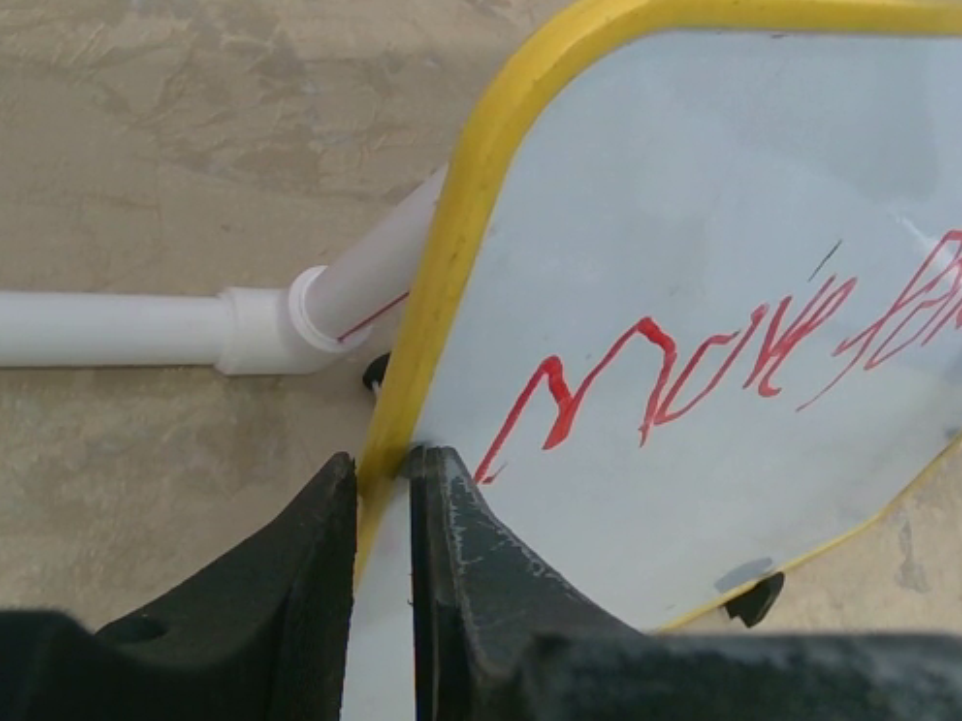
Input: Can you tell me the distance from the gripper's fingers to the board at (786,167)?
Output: about 8.5cm
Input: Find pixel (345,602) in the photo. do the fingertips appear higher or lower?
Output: higher
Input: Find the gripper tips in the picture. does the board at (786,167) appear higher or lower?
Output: higher
